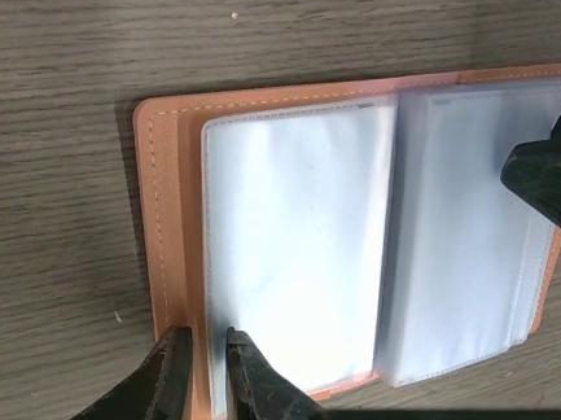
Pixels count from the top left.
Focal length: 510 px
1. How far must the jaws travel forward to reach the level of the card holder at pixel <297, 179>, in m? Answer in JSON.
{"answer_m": 0.029}
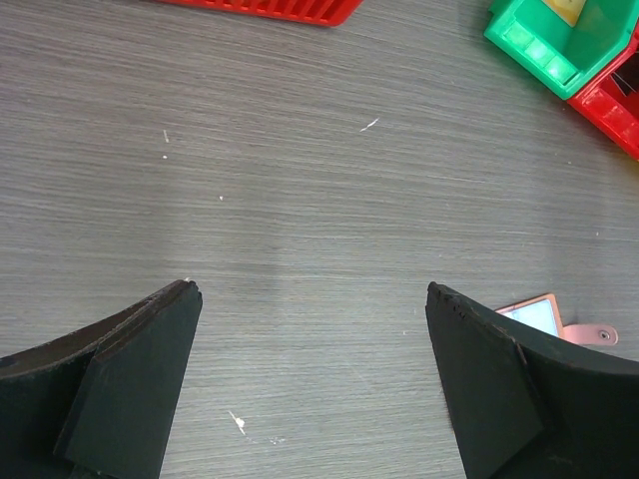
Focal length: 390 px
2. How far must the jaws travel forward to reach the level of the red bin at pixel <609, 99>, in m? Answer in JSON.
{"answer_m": 0.301}
